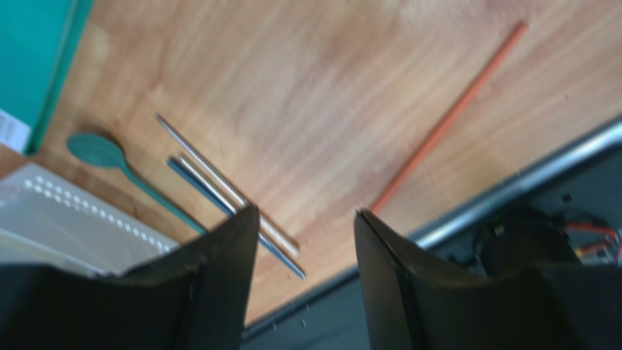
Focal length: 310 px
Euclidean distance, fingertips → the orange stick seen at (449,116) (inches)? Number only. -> 5.3
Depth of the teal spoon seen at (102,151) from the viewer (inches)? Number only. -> 10.9
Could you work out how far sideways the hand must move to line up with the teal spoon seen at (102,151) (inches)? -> left by 7.2
